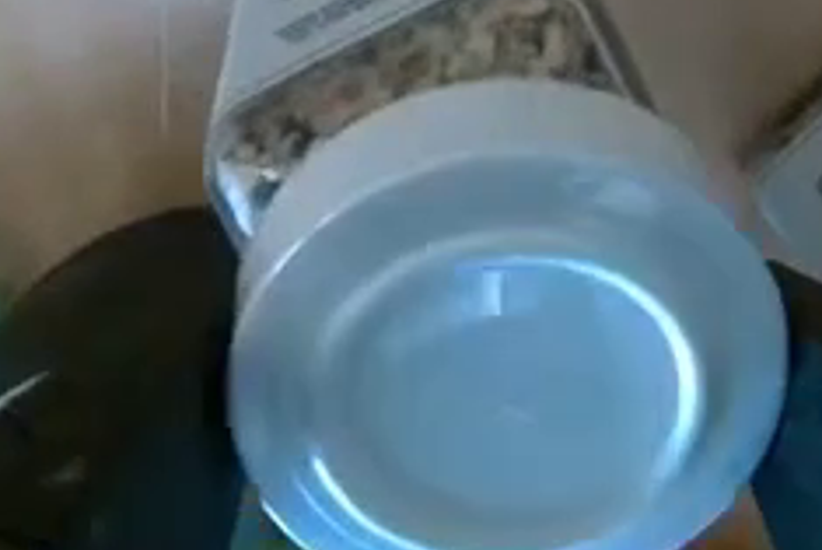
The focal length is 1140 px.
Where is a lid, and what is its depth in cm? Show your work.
Location: (505, 348)
Edge pixels: (236, 343), (781, 343)
Size in pixels = 781 - 236 = 545 px
Actual size ≈ 4.2 cm
Depth = focal length × actual size / size in pixels = 1140 × 4.2 / 545 = 8.8 cm
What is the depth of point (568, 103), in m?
0.087
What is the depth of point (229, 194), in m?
0.108
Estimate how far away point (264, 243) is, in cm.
8.7
